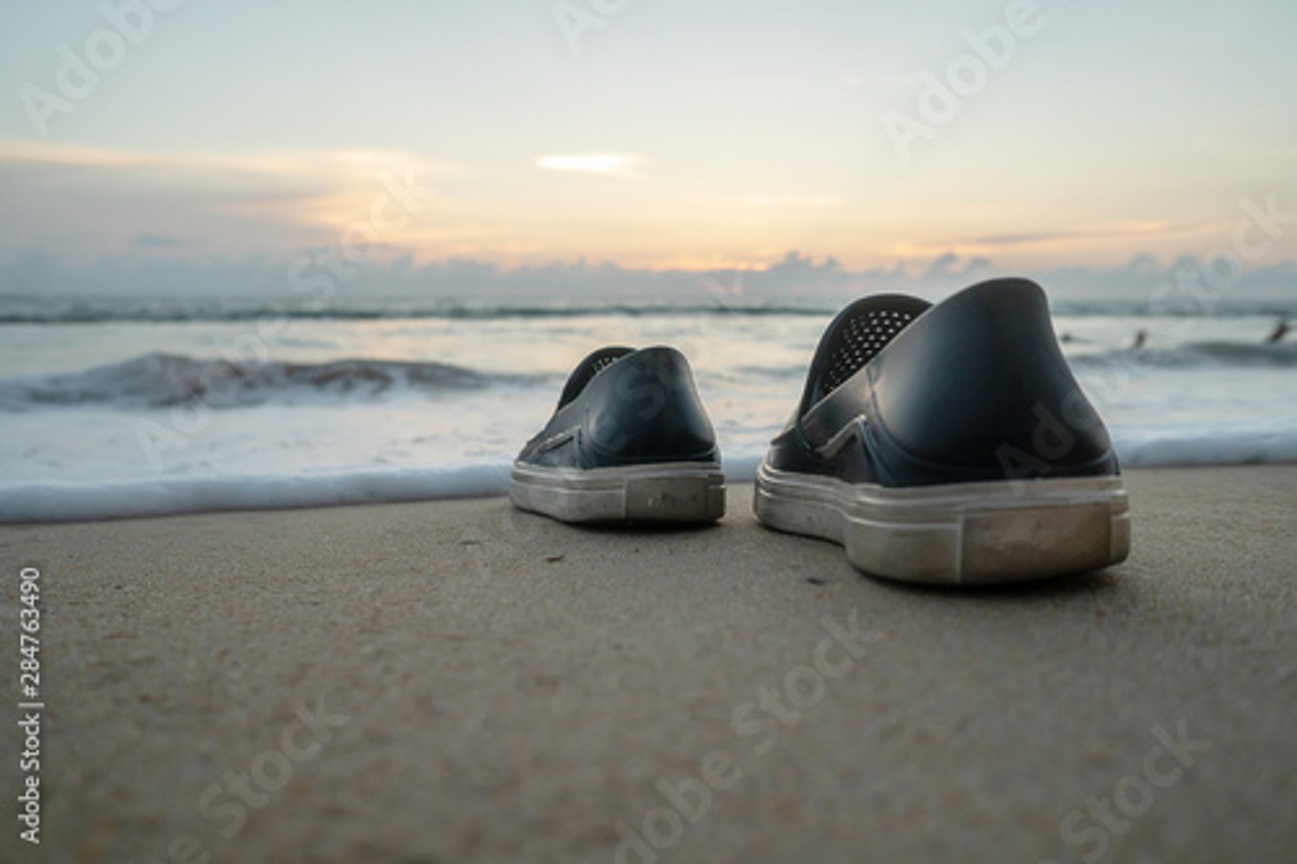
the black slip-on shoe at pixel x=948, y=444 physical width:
106 millimetres
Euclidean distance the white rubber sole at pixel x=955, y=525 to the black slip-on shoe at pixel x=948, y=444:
29 millimetres
